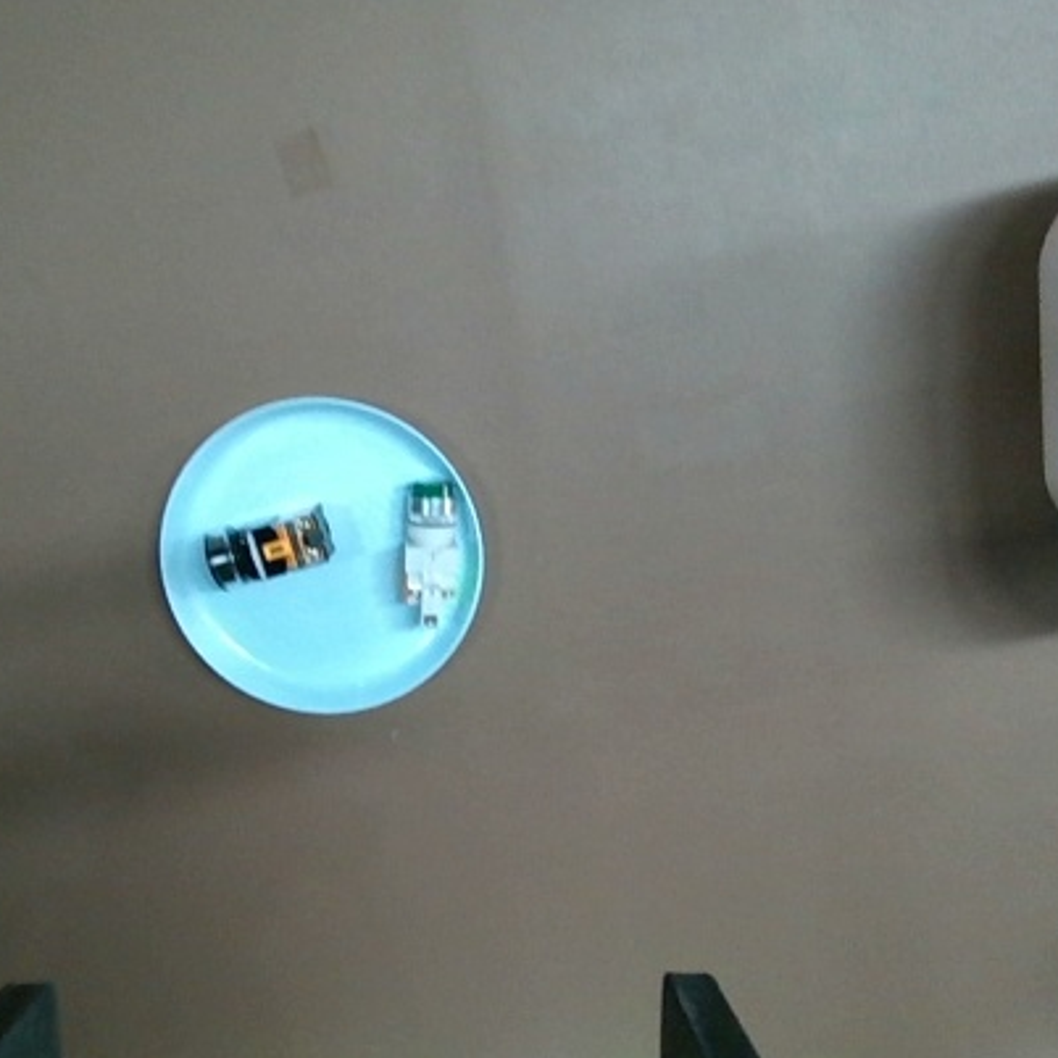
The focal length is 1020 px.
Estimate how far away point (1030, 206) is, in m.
0.544
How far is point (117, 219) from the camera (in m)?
0.549
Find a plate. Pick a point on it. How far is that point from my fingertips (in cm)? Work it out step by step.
Where the fingertips would meet: pixel (368, 998), depth ~ 16.4 cm
Plate: pixel (314, 640), depth ~ 61.3 cm
Forward = object depth - fingertip depth = 61.3 - 16.4 = 44.9 cm
Right of the fingertips ~ -6.0 cm
Down from the fingertips ~ -4.6 cm
Total distance = sqrt(forward**2 + right**2 + down**2) = sqrt(44.9**2 + (-6.0)**2 + (-4.6)**2) = 45.5 cm
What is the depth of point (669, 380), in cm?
57.1
